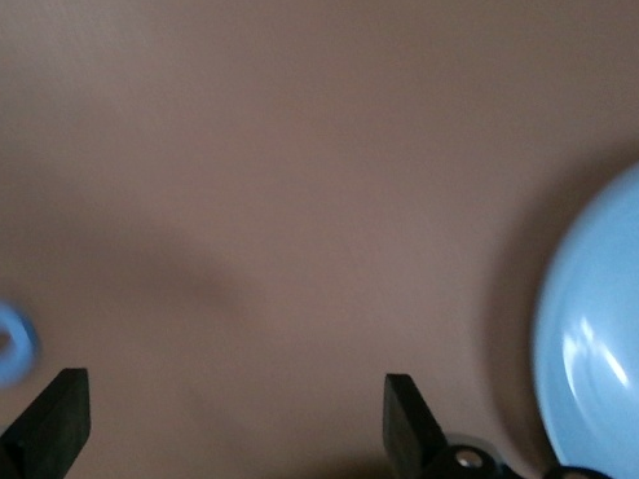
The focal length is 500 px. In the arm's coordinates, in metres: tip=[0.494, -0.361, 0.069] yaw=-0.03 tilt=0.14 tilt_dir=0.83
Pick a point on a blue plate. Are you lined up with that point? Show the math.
Blue plate: pixel (606, 351)
Where the gripper would land: (233, 340)
Offset right in the picture: about 0.185 m
Offset up in the picture: about -0.012 m
Picture right, in the arm's axes = (cos(yaw), sin(yaw)) = (cos(-0.03), sin(-0.03)) = (1.000, -0.030)
Picture up, in the arm's axes = (-sin(yaw), cos(yaw)) = (0.030, 1.000)
Move = offset right * picture right + offset up * picture up = 0.185 * (1.000, -0.030) + (-0.012) * (0.030, 1.000) = (0.185, -0.018) m
Goal = tip + move = (0.494, -0.361) + (0.185, -0.018) = (0.679, -0.379) m
Length of the move = sqrt(0.185^2 + (-0.018)^2) = 0.186 m
Lined up (within 0.02 m)? 0.186 >= 0.02, so no
